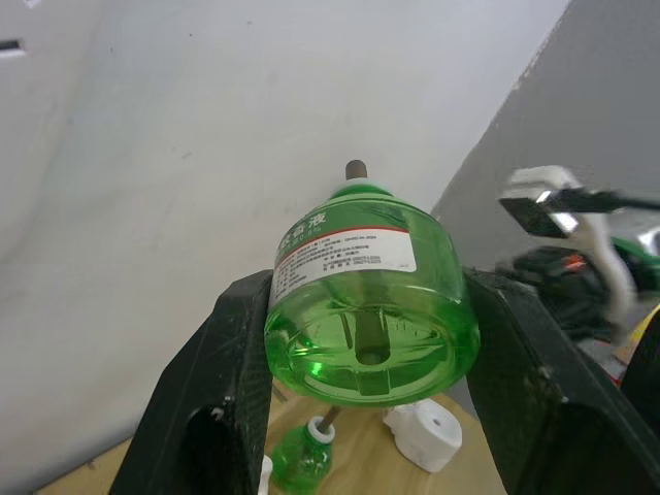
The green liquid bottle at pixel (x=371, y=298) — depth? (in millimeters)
approximately 72 mm
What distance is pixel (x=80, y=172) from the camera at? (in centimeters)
approximately 14.7 cm
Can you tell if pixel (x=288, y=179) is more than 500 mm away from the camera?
no
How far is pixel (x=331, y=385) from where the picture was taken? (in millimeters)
approximately 87 mm
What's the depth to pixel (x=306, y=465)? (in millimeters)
approximately 298 mm
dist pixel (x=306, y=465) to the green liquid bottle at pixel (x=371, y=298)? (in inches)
approximately 10.8 in
